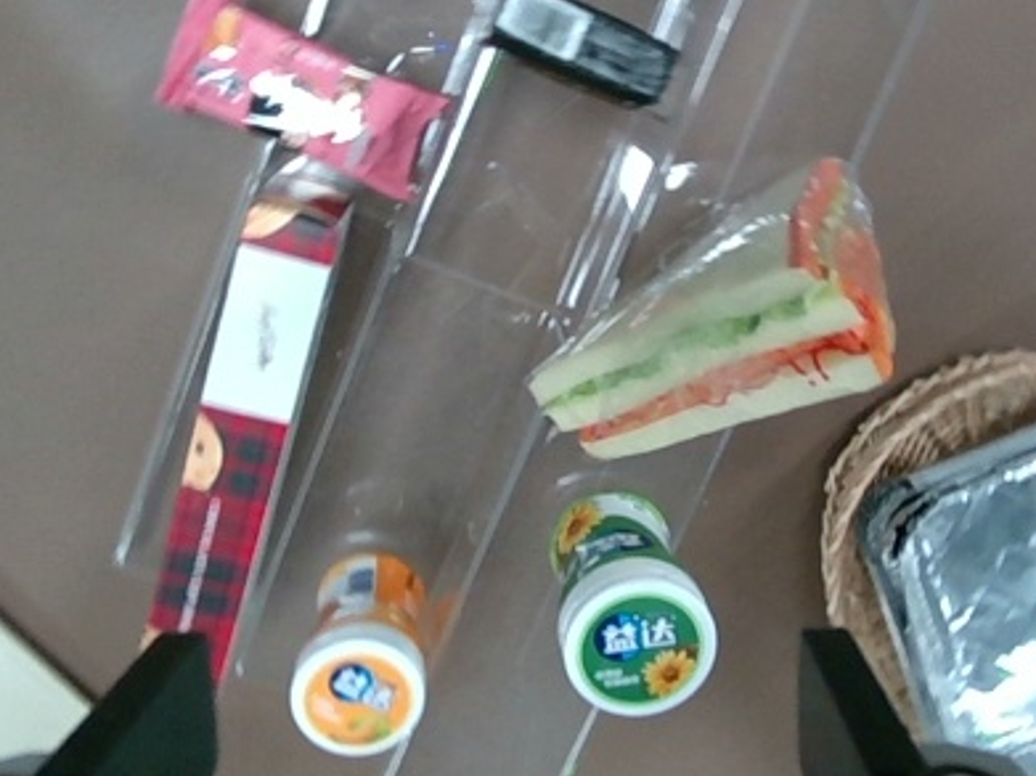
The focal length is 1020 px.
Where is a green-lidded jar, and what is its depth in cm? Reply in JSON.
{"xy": [634, 626], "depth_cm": 35.7}
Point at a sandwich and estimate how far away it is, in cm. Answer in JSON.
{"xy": [764, 321], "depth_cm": 32.4}
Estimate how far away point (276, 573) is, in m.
0.575
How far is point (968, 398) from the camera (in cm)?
58.6
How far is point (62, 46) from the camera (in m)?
0.513
